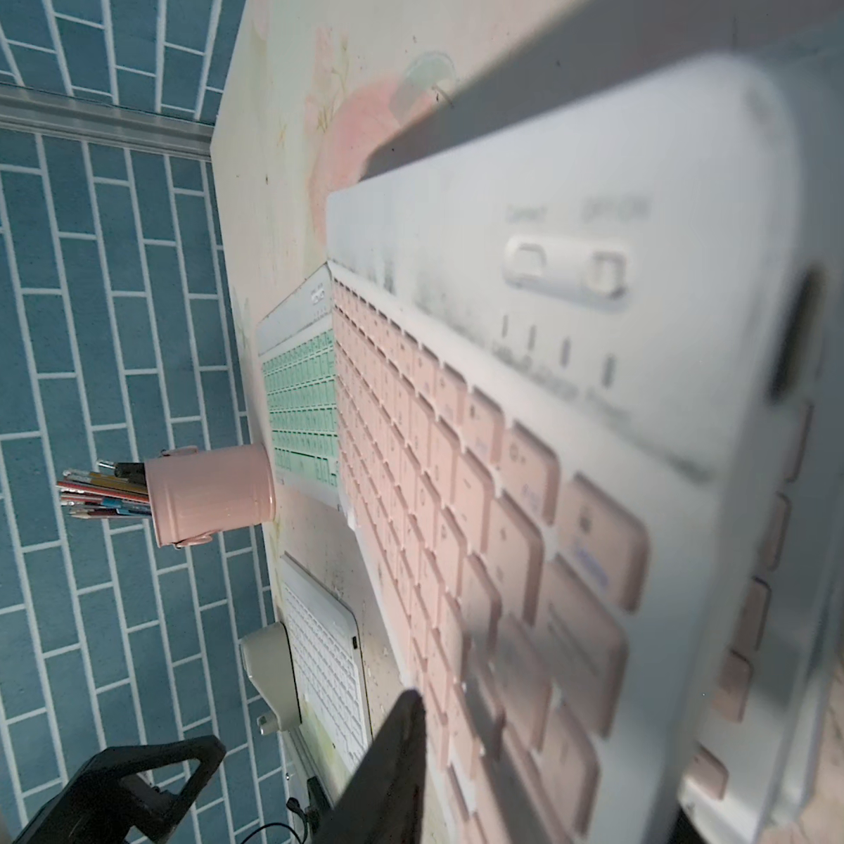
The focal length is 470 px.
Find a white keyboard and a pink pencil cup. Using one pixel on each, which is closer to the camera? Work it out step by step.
White keyboard: pixel (318, 619), depth: about 43.1 cm
Pink pencil cup: pixel (211, 490), depth: about 50.8 cm
Comparison: 43.1 < 50.8
Closer to the camera: white keyboard
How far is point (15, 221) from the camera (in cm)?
53.2
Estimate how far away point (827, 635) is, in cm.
9.3
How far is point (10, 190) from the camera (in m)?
0.528
